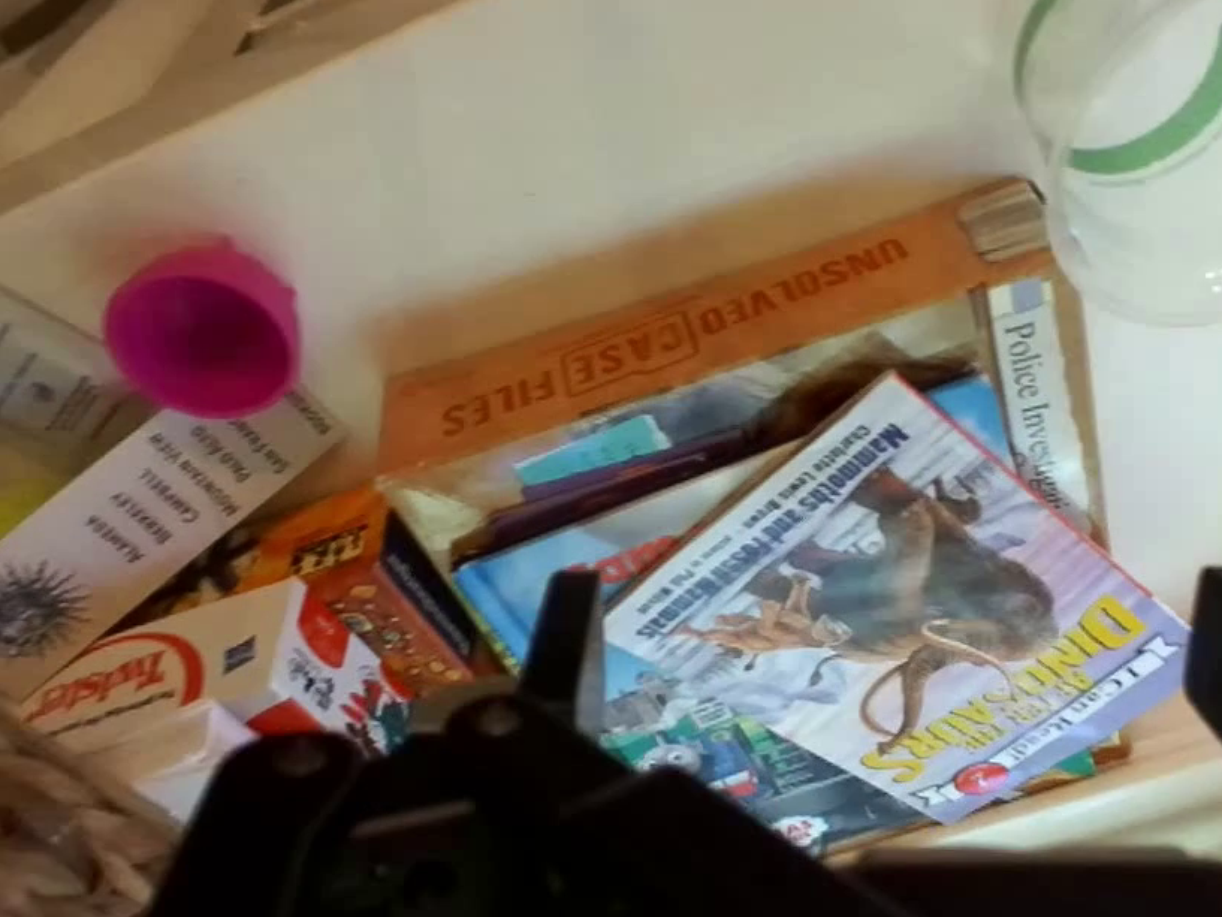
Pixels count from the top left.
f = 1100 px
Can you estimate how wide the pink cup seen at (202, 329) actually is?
61 millimeters.
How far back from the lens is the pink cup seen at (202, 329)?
384 millimeters.
